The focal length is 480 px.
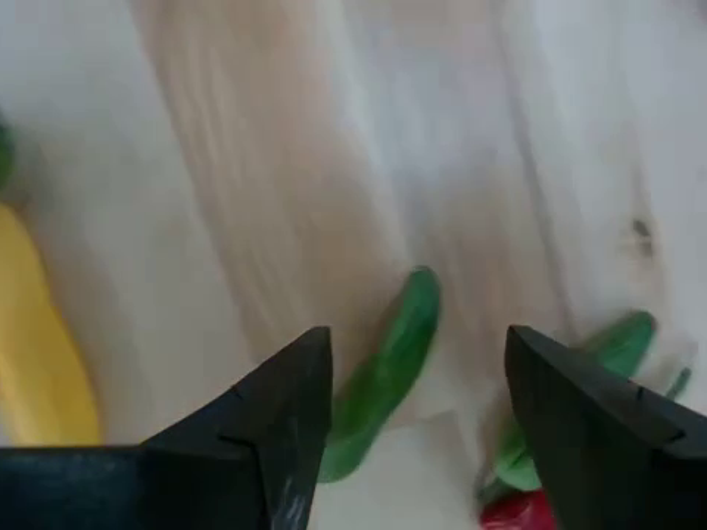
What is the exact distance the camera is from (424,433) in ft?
0.399

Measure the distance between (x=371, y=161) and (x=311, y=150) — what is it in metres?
0.014

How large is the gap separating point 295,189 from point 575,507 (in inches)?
3.30

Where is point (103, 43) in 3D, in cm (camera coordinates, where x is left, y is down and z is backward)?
(5.5, -4.9, -10.7)

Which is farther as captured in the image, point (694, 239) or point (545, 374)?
point (694, 239)

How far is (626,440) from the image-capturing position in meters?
0.061

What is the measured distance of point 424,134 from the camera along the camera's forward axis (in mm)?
112

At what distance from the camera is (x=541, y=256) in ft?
0.383

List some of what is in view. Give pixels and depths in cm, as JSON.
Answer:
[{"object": "yellow chilli", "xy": [21, 340], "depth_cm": 10.4}, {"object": "small green chilli", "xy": [388, 368], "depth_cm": 11.3}]

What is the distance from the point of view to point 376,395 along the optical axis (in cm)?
11.4

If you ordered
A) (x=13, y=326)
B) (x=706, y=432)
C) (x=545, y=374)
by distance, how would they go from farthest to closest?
(x=13, y=326), (x=545, y=374), (x=706, y=432)

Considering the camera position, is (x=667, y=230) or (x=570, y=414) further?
(x=667, y=230)

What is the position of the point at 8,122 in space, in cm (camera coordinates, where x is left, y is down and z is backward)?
(7.6, -3.1, -10.9)

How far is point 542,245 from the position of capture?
116 millimetres

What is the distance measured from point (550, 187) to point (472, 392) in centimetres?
5.4

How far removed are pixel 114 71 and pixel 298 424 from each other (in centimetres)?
8.8

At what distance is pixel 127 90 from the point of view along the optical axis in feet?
0.357

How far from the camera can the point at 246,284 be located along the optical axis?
115 millimetres
